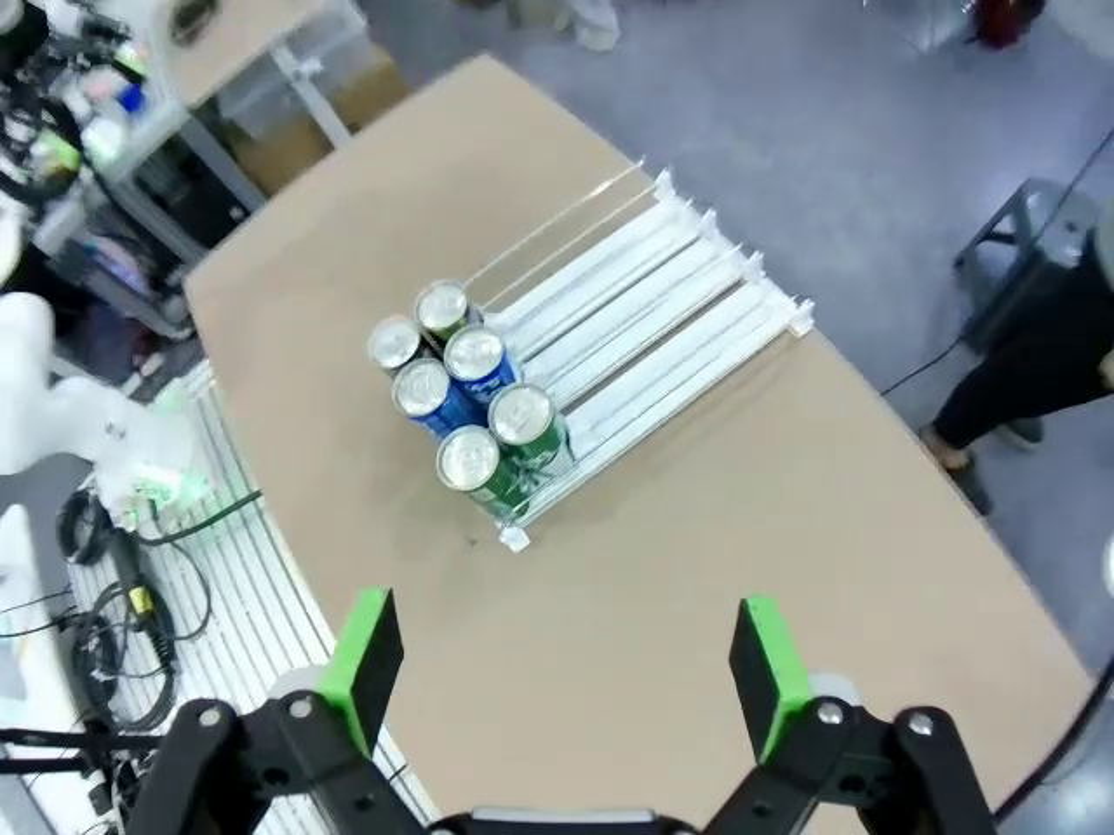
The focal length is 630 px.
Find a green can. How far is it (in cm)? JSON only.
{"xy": [474, 468], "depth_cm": 48.8}
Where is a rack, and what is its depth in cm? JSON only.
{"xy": [629, 331], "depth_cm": 64.7}
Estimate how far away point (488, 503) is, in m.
0.531
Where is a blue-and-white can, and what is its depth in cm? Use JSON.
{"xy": [477, 360], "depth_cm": 51.7}
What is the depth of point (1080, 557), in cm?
121.6
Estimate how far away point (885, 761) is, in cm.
8.4
